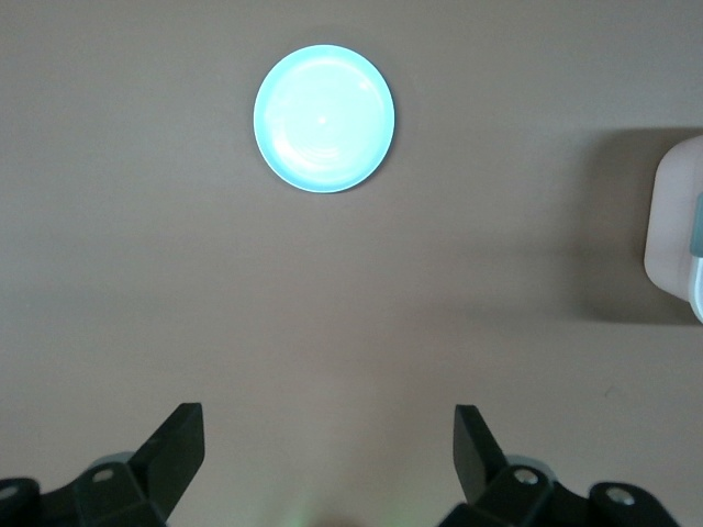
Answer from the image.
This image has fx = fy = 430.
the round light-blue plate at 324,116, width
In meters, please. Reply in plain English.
0.187 meters, roughly.
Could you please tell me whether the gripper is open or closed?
The gripper is open, with its two fingers spread wide apart.
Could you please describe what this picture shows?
A round light-blue plate or dish lies on a plain greyish surface, with part of a rounded white object with a blue-green part at the right edge and two black gripper fingers at the bottom.
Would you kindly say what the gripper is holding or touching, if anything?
Nothing that can be seen
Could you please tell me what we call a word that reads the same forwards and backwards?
A palindrome
